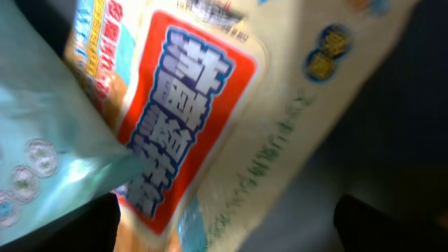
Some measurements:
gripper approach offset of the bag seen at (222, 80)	0.01 metres.
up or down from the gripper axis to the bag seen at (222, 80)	Up.
